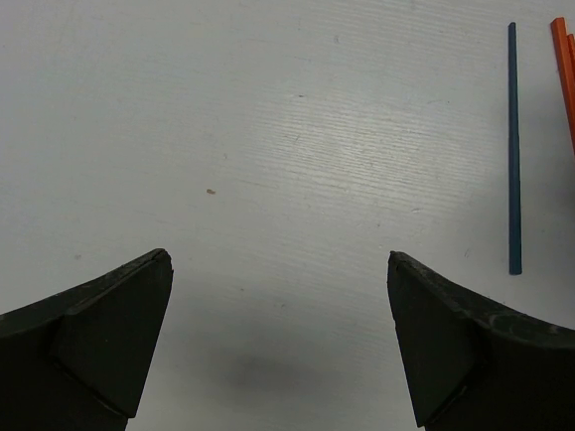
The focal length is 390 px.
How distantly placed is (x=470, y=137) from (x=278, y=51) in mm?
161

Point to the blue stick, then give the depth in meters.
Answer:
[513,154], 0.285 meters

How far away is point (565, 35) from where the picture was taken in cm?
28.1

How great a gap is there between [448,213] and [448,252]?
0.030m

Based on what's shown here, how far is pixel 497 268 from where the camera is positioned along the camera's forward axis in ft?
0.937

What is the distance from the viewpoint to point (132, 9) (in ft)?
1.036

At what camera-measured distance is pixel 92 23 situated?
0.318 m

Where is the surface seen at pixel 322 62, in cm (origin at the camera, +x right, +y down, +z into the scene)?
(2.7, -11.9, 30.1)

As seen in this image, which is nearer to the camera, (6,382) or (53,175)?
(6,382)

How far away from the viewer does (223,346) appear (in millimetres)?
302

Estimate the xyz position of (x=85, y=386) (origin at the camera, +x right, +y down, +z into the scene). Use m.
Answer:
(-0.047, 0.040, 0.090)

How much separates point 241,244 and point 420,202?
140 millimetres

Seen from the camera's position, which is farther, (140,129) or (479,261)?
(140,129)

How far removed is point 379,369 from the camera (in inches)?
11.47

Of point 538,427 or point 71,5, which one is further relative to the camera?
point 71,5

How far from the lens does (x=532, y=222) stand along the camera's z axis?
284 mm

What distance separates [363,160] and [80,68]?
0.242 metres

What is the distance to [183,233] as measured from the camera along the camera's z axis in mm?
307
